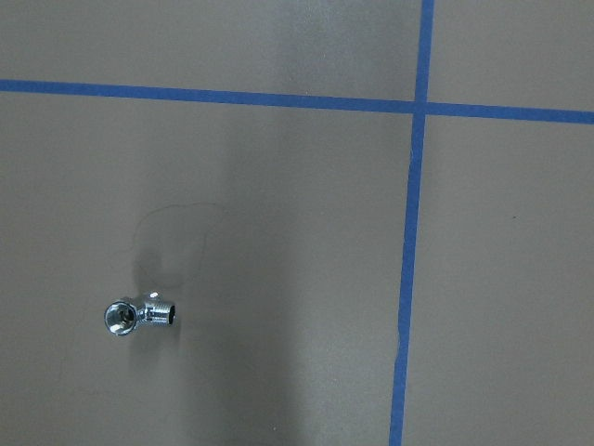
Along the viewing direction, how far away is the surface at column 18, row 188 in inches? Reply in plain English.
The camera is 14.4 inches from the surface at column 18, row 188.
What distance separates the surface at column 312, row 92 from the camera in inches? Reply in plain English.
Estimated at 14.1 inches.
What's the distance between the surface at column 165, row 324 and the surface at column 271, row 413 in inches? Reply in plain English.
4.6 inches or so.
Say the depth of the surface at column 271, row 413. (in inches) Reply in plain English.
About 14.1 inches.
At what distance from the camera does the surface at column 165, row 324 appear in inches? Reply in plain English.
12.9 inches.
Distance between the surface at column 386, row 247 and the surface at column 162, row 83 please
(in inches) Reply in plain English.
Somewhere around 9.2 inches.
